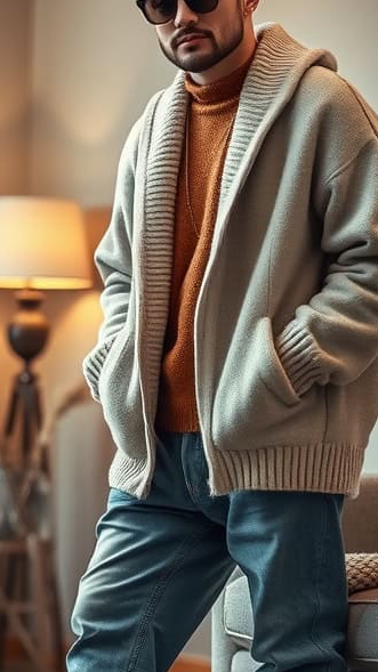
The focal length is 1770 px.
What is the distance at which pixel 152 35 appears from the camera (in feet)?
16.9

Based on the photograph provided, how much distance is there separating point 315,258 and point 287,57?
0.31m

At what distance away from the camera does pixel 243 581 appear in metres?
2.95

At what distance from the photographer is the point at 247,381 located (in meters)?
2.48

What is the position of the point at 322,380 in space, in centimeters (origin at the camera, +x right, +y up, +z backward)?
(19, -6, -249)

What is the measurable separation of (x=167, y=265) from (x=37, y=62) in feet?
10.0

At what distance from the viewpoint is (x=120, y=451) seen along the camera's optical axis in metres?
2.68

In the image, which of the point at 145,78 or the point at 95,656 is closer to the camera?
the point at 95,656

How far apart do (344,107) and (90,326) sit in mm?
2814

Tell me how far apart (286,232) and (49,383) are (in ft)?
9.99

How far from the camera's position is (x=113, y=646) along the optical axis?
2602 mm

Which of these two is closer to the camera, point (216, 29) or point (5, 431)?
point (216, 29)

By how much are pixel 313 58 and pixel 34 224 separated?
2.45 m

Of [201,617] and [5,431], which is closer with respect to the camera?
[201,617]

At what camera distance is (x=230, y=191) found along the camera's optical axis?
8.43 feet

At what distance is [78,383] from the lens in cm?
517

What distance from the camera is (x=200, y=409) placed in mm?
2541

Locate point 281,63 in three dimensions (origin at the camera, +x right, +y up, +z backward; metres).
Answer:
(0.14, 0.40, -2.64)

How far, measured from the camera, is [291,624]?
2.54m

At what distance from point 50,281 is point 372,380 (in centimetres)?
264

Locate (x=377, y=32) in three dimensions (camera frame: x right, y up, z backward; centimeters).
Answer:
(47, 76, -446)
